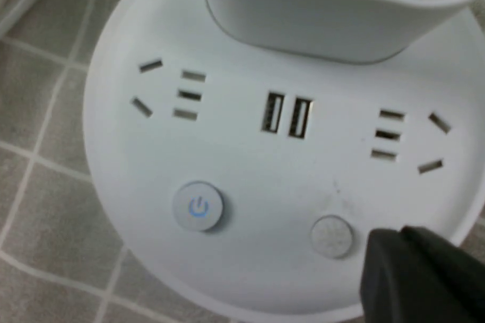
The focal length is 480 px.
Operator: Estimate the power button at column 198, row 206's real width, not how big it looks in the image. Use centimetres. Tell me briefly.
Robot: 1.6 centimeters
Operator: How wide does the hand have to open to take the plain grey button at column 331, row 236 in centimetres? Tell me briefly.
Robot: 1.3 centimeters wide.
